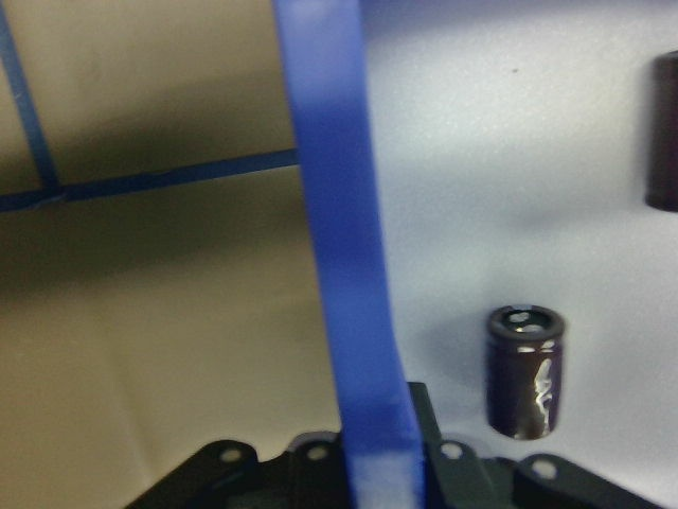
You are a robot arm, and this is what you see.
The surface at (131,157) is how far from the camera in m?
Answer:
0.289 m
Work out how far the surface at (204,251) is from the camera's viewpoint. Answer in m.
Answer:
0.315 m
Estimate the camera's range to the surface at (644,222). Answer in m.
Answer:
0.336 m
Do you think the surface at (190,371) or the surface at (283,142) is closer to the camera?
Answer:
the surface at (283,142)
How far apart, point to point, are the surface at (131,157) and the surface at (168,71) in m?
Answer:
0.054 m
